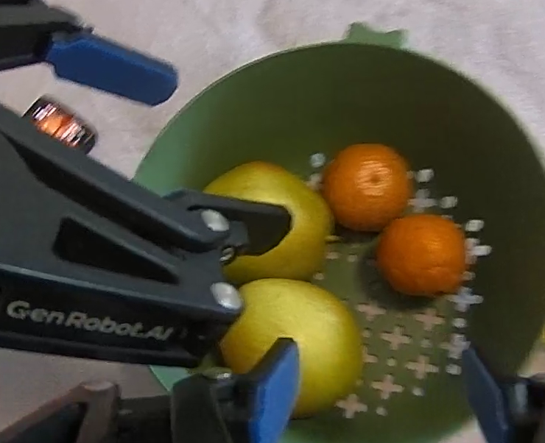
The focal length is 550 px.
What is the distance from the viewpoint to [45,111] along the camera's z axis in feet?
1.25

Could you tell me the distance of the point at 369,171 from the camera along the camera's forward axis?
0.926 ft

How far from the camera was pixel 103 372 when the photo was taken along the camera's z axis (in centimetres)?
30.2

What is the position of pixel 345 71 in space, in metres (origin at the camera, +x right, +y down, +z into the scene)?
(0.036, -0.078, 0.276)

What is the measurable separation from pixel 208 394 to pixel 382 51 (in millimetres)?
212

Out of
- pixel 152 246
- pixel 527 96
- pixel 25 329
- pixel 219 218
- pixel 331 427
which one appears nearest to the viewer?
pixel 25 329

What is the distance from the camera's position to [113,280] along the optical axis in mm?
93

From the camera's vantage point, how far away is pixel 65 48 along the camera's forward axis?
0.16 m

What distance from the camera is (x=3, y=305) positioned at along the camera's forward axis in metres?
0.08

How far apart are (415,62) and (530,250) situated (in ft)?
0.35

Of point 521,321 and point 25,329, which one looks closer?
point 25,329

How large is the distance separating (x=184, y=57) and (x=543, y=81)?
0.25 meters

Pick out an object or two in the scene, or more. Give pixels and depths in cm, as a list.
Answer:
- green colander (520, 166): 23.4 cm

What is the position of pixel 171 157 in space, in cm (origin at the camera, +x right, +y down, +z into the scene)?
(-5.1, -3.1, 27.2)

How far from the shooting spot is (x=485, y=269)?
0.27 m

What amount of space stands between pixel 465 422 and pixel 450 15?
0.30m

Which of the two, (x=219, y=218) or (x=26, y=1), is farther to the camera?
(x=26, y=1)

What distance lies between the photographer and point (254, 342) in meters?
0.24
